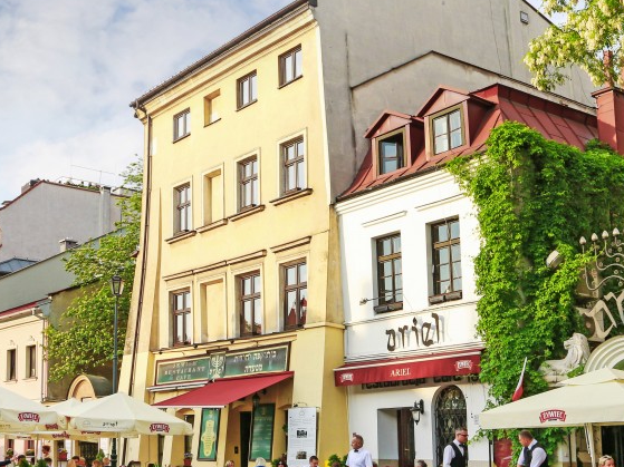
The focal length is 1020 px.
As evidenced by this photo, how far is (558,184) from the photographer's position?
21.9 m

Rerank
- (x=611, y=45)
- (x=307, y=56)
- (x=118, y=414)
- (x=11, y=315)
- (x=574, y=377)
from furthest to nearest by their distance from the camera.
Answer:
(x=11, y=315)
(x=307, y=56)
(x=118, y=414)
(x=574, y=377)
(x=611, y=45)

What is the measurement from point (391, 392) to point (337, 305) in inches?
112

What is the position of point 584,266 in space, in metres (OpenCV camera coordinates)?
(5.30, 0.66, 20.43)

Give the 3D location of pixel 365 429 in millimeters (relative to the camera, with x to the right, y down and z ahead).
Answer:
(1293, 4752, 24721)

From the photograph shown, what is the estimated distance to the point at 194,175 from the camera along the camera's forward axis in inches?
1240

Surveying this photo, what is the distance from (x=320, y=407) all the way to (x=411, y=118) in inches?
290

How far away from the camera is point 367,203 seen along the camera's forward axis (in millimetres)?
25334

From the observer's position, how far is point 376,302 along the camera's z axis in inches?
984

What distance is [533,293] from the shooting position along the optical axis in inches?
830

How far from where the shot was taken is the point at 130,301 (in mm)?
36431

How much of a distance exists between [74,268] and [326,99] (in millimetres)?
15773

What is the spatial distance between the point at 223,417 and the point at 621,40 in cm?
1817

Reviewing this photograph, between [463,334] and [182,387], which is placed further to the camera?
[182,387]

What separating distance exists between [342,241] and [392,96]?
4515 mm

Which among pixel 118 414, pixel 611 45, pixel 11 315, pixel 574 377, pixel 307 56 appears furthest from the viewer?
pixel 11 315

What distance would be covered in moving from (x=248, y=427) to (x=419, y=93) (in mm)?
10356

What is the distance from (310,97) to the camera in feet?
89.1

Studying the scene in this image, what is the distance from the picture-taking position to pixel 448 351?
74.0ft

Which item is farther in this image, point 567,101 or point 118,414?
point 567,101

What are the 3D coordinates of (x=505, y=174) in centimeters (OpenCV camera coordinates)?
(396, -121, 2153)

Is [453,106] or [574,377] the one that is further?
[453,106]

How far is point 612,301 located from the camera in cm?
2099
